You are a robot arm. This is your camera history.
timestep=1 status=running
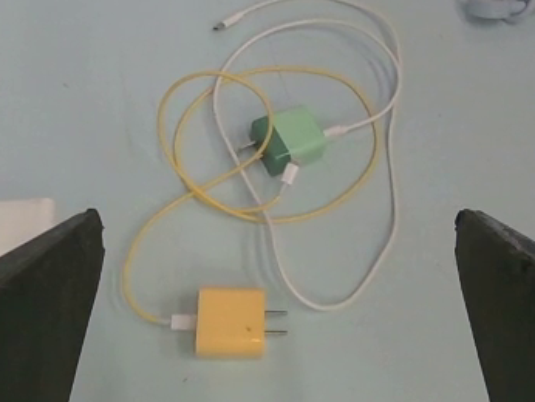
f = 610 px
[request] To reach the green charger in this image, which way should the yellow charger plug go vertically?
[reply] up
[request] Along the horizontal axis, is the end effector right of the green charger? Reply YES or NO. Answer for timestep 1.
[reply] NO
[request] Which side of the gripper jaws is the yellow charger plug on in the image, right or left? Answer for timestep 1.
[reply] left
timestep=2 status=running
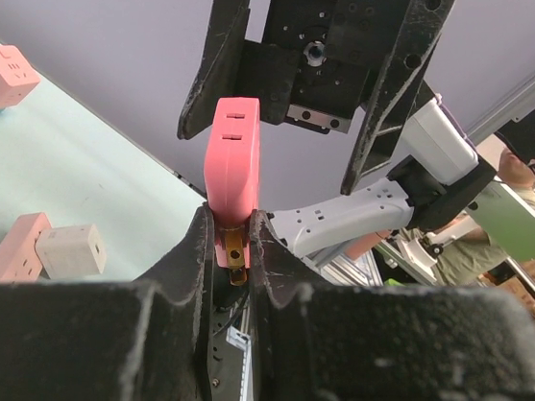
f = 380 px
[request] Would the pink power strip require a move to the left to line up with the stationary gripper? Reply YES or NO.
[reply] NO
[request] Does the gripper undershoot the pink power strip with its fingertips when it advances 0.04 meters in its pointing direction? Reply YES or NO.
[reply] YES
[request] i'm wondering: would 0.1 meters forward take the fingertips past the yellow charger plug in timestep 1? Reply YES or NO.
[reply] YES
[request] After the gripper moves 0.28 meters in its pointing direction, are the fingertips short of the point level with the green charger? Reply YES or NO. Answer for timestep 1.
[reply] NO
